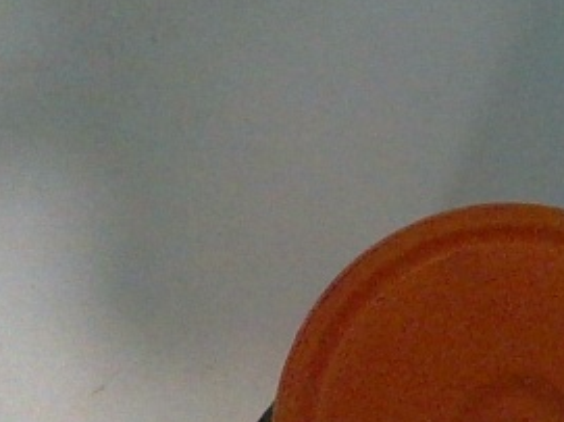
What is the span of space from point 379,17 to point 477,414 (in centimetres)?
12.3

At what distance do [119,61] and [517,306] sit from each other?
12.5 centimetres

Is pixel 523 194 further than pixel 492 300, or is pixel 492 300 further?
pixel 523 194

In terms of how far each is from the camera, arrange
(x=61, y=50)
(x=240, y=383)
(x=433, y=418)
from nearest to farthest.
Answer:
(x=433, y=418)
(x=240, y=383)
(x=61, y=50)

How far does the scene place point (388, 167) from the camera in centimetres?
17.1

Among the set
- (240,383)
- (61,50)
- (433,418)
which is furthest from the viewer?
(61,50)

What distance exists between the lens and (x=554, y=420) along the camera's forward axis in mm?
74

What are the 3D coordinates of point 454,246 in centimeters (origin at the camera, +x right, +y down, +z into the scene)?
(1.7, 0.4, 8.1)

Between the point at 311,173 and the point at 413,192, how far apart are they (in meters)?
0.02

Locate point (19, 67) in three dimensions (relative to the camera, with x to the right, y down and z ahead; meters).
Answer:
(-0.055, -0.030, 0.183)

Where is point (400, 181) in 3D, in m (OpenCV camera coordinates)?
(0.025, -0.006, 0.170)

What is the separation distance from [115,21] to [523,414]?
0.14 metres

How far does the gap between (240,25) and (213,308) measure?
2.43 inches

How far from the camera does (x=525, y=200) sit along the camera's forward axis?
166 millimetres

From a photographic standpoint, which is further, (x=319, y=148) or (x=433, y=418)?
(x=319, y=148)

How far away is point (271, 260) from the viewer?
0.550ft

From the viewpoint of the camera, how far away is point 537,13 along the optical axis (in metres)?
0.18

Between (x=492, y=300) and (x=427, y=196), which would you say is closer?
(x=492, y=300)

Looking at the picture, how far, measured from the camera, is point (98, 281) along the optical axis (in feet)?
0.55

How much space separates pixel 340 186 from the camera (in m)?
0.17

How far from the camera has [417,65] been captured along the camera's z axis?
177 mm

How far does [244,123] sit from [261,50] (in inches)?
0.68

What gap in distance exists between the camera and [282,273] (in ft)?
0.55
